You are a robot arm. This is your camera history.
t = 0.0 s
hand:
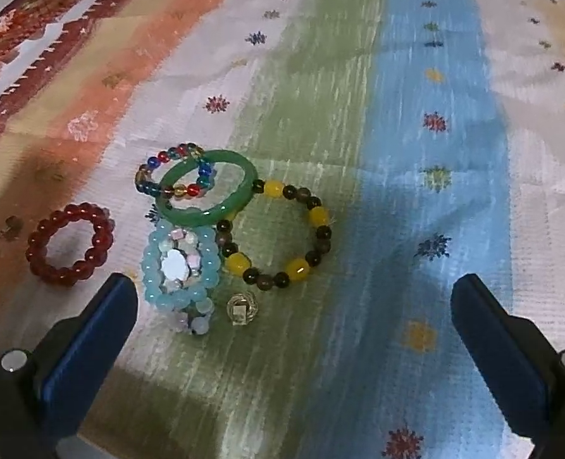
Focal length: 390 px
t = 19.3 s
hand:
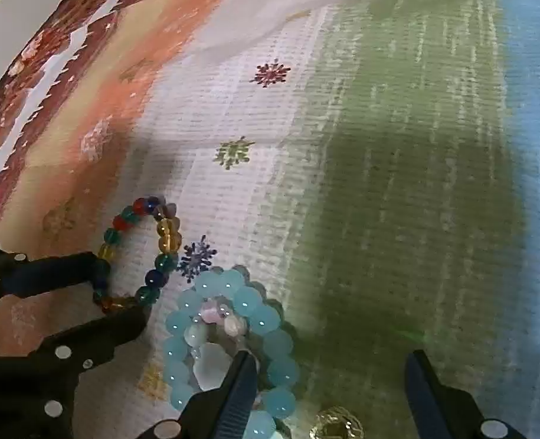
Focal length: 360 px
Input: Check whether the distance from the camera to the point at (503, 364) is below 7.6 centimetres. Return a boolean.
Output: false
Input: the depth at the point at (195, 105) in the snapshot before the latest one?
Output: Depth: 33.7 centimetres.
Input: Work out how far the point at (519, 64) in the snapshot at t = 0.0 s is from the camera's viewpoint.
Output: Its depth is about 32.0 centimetres.
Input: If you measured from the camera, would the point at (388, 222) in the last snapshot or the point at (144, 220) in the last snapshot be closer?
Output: The point at (388, 222) in the last snapshot is the nearer one.
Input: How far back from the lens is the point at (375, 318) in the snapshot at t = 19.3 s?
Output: It's 12.4 centimetres away.
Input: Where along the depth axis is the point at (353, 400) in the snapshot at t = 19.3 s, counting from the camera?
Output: 11.4 centimetres from the camera.
